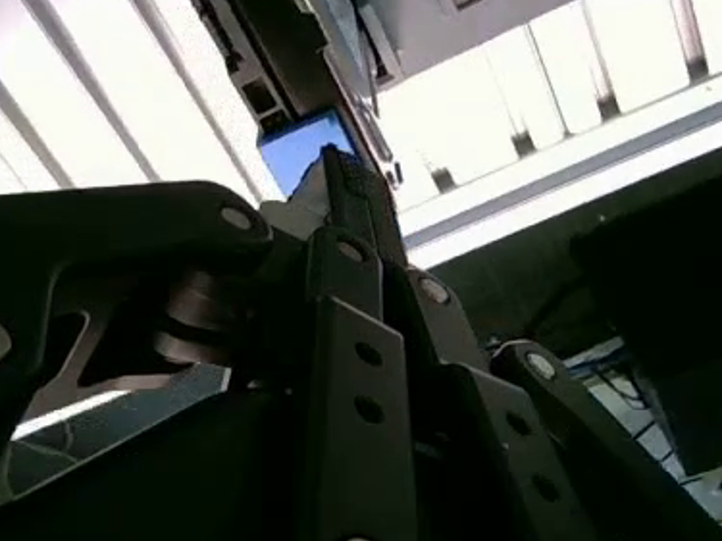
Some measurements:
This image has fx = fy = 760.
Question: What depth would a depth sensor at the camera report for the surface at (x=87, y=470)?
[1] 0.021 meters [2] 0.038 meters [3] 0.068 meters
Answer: [3] 0.068 meters

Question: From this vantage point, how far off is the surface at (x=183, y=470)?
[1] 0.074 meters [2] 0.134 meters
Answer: [1] 0.074 meters

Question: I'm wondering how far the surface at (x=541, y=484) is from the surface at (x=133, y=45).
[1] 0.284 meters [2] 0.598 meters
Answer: [1] 0.284 meters

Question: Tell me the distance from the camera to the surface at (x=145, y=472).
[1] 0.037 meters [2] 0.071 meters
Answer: [2] 0.071 meters

